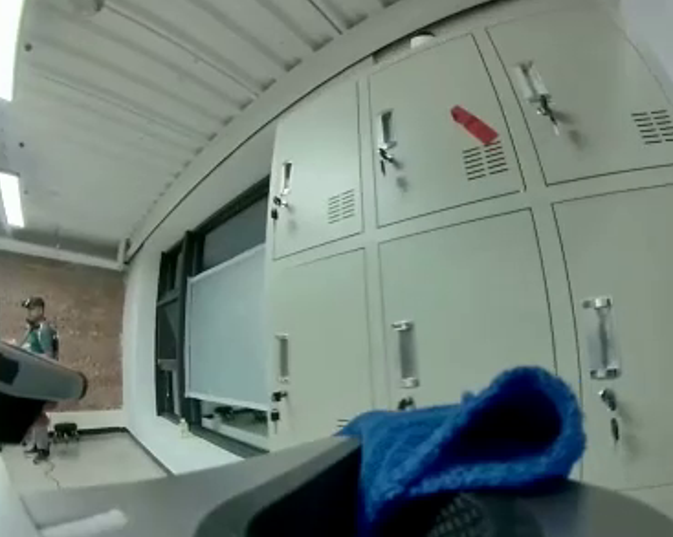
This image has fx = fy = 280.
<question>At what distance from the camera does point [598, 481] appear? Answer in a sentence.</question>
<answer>The depth is 213mm.</answer>
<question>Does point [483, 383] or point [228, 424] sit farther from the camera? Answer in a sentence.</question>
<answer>Point [228, 424] is deeper.</answer>
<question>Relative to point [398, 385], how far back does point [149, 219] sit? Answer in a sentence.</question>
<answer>Point [149, 219] is 2135mm farther back.</answer>
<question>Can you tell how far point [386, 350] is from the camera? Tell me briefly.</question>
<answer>Close to 452mm.</answer>
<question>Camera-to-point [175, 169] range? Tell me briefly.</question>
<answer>Roughly 2187mm from the viewpoint.</answer>
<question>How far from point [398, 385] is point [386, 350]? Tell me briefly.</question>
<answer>About 63mm, straight-line.</answer>
